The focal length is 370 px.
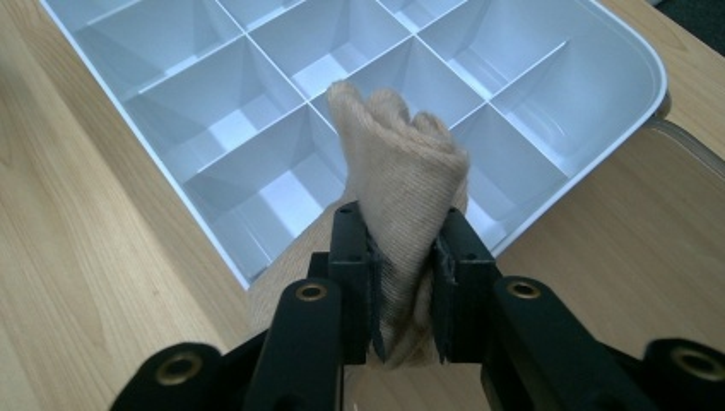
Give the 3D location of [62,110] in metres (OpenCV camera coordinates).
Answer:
(-0.215, -0.068, 0.265)

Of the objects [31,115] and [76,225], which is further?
[31,115]

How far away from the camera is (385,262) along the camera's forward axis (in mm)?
86

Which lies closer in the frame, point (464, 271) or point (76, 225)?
point (464, 271)

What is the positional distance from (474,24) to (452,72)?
0.075 meters

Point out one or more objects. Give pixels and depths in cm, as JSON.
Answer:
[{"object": "folded tan cloth", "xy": [402, 184], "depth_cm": 8.0}]

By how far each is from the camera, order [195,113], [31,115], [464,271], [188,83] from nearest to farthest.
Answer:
[464,271], [188,83], [195,113], [31,115]

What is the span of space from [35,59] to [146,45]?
0.344 feet

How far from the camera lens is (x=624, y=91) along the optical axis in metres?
0.210

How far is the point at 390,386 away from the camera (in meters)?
0.208

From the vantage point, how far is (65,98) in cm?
26.8

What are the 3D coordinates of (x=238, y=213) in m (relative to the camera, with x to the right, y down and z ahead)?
(-0.079, 0.005, 0.238)

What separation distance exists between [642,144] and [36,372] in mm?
406

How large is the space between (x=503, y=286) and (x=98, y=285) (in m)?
0.244

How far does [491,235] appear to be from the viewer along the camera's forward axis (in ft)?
0.775

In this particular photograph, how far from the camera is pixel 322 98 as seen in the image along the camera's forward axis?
0.692ft

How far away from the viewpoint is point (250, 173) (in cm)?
22.1

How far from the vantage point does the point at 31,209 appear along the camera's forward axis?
0.239m
